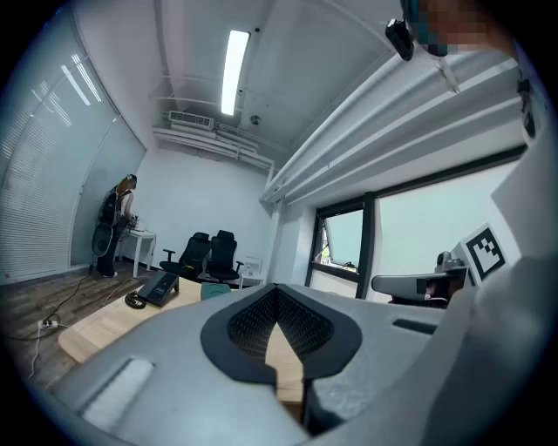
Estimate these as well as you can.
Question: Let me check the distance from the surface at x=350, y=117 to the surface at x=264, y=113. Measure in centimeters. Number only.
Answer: 197

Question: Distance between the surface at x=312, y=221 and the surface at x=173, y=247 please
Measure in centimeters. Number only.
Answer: 274

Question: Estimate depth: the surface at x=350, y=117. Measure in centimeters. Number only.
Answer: 81

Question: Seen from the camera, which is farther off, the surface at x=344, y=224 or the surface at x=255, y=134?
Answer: surface at x=255, y=134

